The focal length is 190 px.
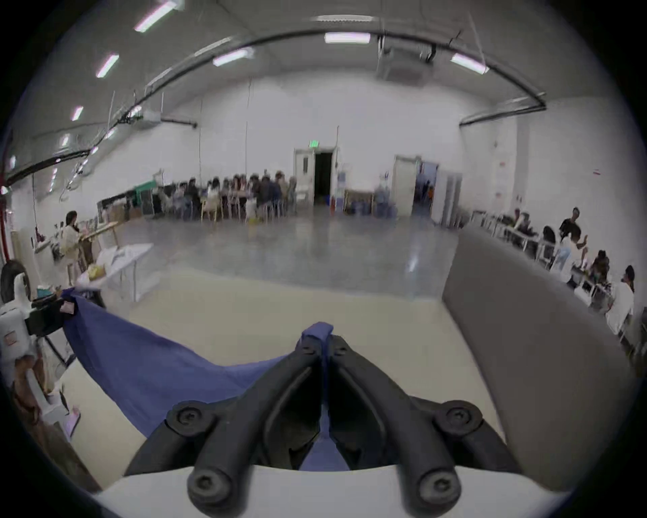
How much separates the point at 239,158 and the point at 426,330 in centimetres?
810.1

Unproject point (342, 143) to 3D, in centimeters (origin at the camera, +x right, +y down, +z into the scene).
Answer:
(68.1, -406.2, 593.0)

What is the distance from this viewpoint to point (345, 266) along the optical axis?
9.106 feet

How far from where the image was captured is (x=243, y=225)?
4.449 metres

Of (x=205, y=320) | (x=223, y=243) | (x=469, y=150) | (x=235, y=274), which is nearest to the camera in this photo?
(x=205, y=320)

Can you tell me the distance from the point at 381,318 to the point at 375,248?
8.883ft

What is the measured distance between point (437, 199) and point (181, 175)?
1088.9cm

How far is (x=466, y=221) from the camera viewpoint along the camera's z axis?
5.912 meters

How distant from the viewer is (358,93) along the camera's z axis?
5.026 metres

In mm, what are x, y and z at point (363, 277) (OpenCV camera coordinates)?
(532, 239, 2508)

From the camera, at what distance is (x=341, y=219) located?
5623 mm

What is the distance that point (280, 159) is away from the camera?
641.1cm

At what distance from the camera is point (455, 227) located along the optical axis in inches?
222.21

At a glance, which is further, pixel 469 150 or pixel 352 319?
pixel 469 150

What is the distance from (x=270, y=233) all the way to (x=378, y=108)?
5776 millimetres

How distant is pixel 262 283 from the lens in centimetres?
121.7

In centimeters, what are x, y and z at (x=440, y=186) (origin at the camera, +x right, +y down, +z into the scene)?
(402.0, -250.0, 547.4)

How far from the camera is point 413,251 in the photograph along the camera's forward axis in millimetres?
3519

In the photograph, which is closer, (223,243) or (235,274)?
(235,274)

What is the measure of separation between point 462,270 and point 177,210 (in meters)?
7.178

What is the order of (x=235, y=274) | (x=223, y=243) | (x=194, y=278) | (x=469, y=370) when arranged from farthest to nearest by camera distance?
(x=223, y=243), (x=235, y=274), (x=194, y=278), (x=469, y=370)

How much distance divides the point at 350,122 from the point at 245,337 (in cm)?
712.4

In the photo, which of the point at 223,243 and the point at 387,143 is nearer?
the point at 223,243
